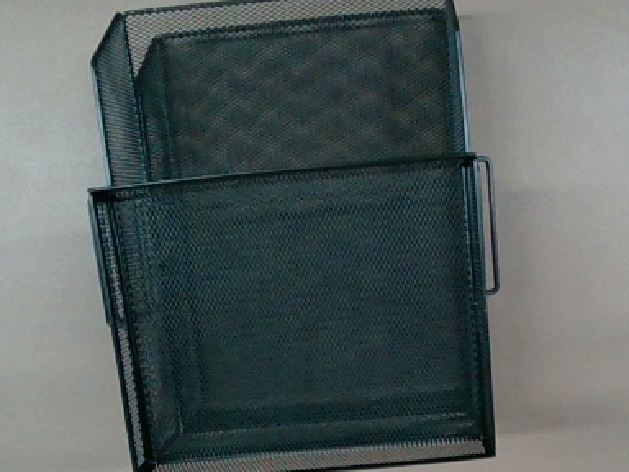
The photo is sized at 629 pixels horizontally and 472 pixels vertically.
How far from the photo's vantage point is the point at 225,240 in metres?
0.557

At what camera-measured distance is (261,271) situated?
0.555 meters

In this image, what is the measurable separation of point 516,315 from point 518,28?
9.55 inches

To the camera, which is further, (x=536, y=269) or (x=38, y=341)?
(x=38, y=341)

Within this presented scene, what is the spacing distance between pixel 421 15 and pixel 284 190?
185 mm

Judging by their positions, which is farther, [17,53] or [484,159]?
[17,53]

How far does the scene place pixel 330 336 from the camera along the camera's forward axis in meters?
0.550

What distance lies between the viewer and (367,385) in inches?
21.53

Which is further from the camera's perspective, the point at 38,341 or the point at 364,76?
the point at 38,341

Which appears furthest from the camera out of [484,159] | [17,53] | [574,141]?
[17,53]

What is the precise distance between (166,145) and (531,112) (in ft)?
1.021

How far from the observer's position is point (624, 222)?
0.527 metres

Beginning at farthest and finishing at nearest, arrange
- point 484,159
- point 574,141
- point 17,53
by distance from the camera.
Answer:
point 17,53 → point 574,141 → point 484,159

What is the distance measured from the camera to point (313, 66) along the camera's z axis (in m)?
0.551

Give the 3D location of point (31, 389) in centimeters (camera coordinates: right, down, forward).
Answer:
(-25.7, 14.1, 59.3)

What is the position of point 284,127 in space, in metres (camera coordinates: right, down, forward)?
(-0.025, -0.092, 0.557)

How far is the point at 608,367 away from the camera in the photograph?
20.93 inches

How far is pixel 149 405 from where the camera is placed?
1.485ft

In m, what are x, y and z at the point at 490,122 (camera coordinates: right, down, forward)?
(0.150, -0.096, 0.538)

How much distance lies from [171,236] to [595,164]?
14.32 inches

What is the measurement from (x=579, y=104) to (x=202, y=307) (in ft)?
1.204

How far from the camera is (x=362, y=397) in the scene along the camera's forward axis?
548mm

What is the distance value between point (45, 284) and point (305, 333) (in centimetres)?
23.8
